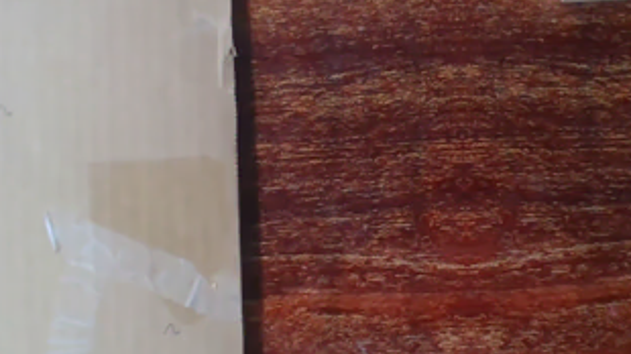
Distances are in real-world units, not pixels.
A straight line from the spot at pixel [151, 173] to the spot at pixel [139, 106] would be 0.031 meters long.
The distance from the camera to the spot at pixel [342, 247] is 0.423 meters.
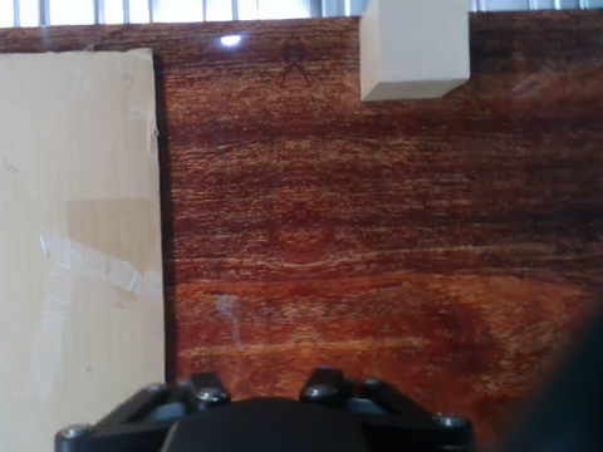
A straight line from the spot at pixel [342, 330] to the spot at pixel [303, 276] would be 0.050 meters long.
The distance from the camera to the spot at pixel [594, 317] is 0.443 meters.
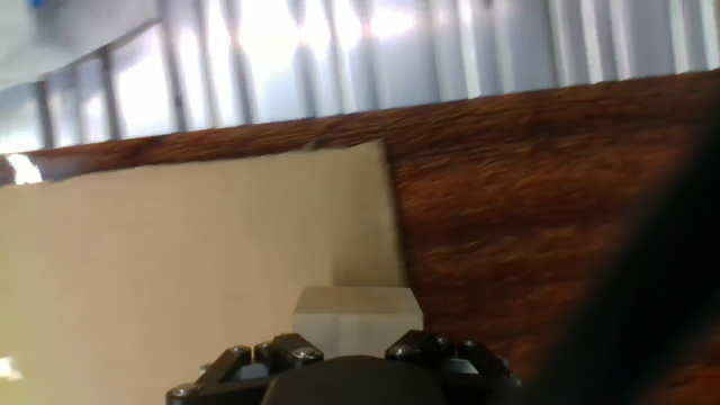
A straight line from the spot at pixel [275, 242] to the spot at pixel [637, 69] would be 0.254 meters long.
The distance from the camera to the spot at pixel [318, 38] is 0.315 meters.
